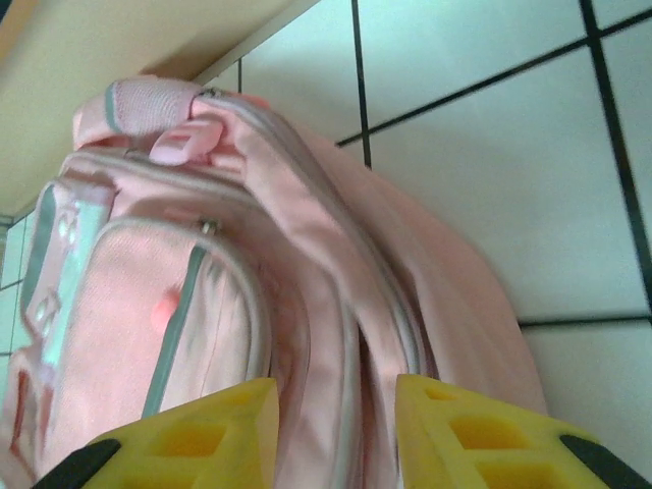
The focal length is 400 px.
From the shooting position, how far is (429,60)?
0.611 ft

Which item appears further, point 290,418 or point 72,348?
point 72,348

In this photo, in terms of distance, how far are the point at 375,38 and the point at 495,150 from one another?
9.5 centimetres

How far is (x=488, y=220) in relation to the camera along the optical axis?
0.159 metres

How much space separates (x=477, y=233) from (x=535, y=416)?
102 millimetres

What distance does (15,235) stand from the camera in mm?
617

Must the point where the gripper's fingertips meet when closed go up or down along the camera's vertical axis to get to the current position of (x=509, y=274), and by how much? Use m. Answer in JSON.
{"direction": "up", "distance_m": 0.025}

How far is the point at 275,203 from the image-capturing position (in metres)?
0.156

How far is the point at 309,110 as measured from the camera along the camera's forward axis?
0.234 metres

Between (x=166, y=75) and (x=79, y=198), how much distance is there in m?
0.167

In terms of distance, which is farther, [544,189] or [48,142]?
[48,142]

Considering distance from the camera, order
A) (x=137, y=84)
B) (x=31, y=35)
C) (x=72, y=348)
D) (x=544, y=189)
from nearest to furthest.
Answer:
(x=544, y=189) → (x=72, y=348) → (x=137, y=84) → (x=31, y=35)

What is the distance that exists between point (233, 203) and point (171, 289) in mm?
47

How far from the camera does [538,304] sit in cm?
14.4

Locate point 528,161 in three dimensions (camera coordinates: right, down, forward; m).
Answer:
(0.077, -0.033, 0.152)

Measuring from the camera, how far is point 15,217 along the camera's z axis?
655mm

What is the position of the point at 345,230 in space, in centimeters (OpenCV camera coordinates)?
(0.7, -0.6, 14.1)

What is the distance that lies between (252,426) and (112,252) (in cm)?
16.8

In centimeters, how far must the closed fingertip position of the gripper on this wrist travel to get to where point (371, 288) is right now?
4.8

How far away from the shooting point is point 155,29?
0.304 meters

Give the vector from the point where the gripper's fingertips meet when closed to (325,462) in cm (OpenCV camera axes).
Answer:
(-0.2, 3.7, 4.2)

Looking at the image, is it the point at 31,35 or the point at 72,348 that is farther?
the point at 31,35

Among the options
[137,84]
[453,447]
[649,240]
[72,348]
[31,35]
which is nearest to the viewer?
[453,447]

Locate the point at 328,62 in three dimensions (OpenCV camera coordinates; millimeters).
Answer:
(2, -106, 229)

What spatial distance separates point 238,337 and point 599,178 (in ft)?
0.457

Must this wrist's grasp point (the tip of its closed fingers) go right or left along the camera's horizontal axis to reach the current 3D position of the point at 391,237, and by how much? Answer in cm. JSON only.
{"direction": "right", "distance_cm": 2.1}

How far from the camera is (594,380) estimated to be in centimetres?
13.0
